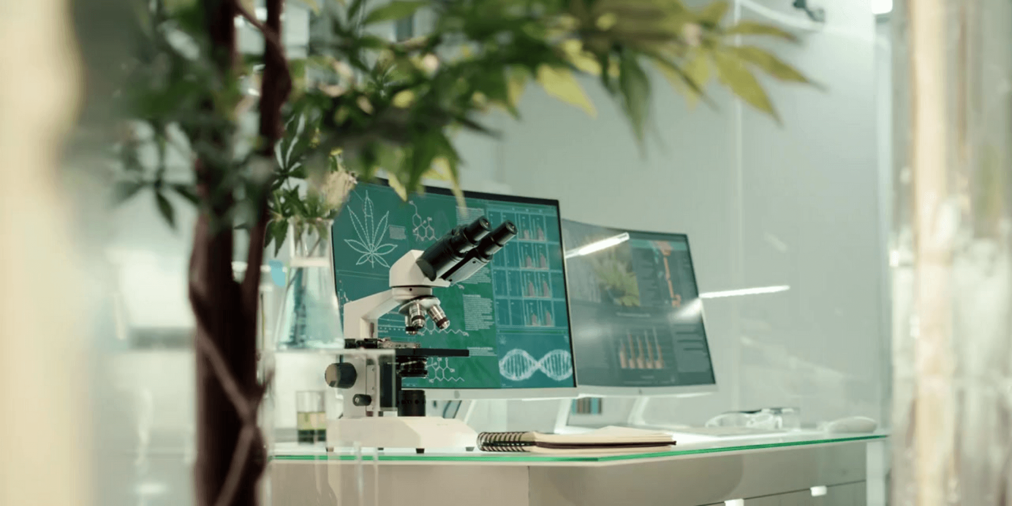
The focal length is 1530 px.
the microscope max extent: 1.3ft
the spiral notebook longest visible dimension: 1.0ft
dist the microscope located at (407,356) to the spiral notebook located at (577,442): 1.0ft
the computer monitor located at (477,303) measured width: 1.7ft
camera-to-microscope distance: 7.7ft
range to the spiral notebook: 7.3ft
